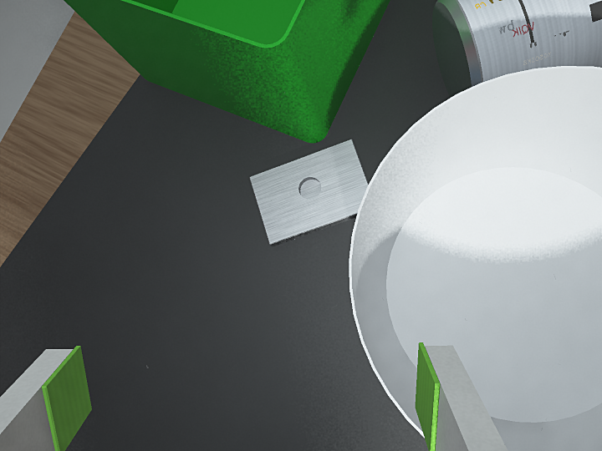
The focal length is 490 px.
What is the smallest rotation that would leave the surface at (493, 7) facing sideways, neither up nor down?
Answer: 88°
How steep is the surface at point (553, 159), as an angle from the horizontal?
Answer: 75°
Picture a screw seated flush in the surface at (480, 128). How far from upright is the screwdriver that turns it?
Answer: 84°
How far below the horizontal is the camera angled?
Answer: 74°
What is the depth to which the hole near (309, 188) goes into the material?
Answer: 6 millimetres
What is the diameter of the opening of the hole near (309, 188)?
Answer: 15 millimetres
